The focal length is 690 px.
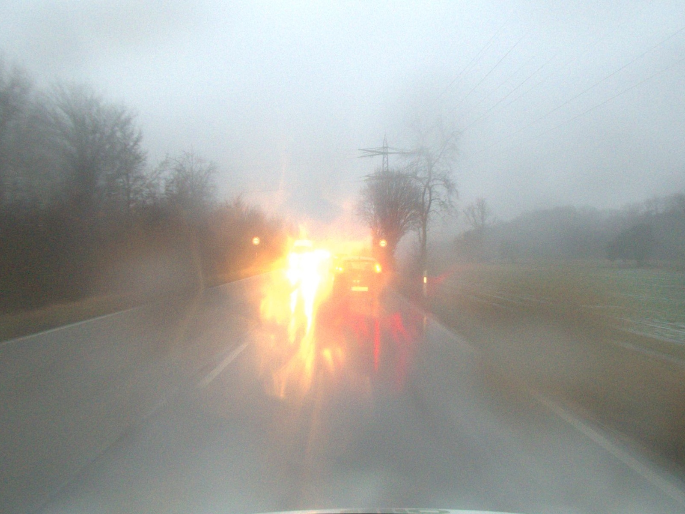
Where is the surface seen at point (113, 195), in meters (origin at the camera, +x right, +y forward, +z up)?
(-12.29, 37.42, 3.14)

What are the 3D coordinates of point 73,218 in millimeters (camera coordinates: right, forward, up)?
(-10537, 27368, 1434)

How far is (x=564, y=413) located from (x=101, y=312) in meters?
12.6

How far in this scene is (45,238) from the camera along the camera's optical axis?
24.5 metres

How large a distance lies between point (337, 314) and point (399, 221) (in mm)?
37454

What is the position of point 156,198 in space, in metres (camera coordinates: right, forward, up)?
(-11.66, 43.74, 3.49)

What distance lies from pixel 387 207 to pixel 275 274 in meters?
10.7

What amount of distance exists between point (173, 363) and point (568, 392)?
5.24m

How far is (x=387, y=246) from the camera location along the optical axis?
57320mm

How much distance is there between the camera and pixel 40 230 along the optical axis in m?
24.4

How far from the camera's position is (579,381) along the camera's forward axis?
8.50 metres

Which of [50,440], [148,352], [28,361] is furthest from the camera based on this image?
[148,352]

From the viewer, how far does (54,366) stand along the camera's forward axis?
9344 millimetres

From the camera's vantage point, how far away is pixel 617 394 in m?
7.58

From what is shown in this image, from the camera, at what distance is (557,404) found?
712 centimetres

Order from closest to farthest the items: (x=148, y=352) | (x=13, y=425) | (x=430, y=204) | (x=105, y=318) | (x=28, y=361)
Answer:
1. (x=13, y=425)
2. (x=28, y=361)
3. (x=148, y=352)
4. (x=105, y=318)
5. (x=430, y=204)

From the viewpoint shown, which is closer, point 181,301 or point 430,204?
point 181,301

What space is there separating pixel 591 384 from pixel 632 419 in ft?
5.76

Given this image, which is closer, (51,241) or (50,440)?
(50,440)

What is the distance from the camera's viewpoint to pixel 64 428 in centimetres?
615

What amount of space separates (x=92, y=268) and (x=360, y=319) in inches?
531

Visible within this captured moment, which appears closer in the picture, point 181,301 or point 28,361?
point 28,361

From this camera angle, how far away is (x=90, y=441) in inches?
227
